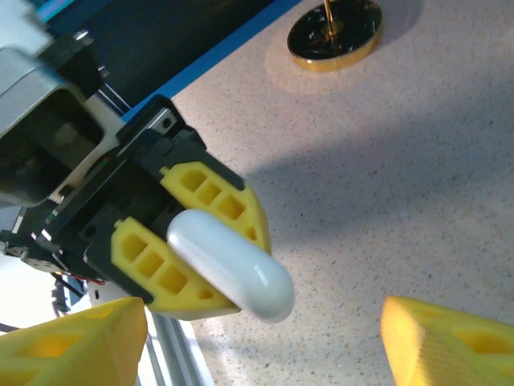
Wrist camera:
Q: How much more must the gripper move forward for its fingers to be level with the white charging case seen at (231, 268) in mm?
A: approximately 22mm
Q: The white charging case, left or right of the fingertips, and how much in mm?
A: left 11mm
